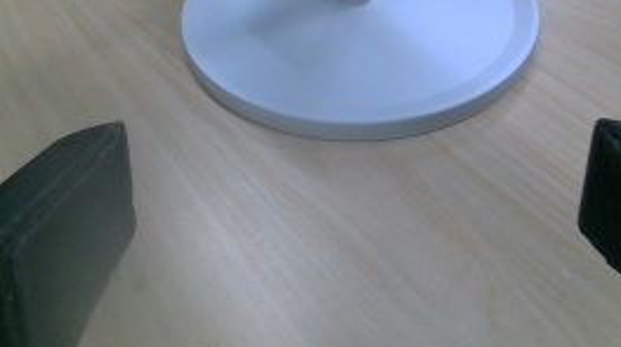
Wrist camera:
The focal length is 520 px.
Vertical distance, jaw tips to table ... 9.9 cm.
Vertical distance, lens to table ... 18.4 cm.
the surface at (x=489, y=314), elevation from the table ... 0.0 cm.
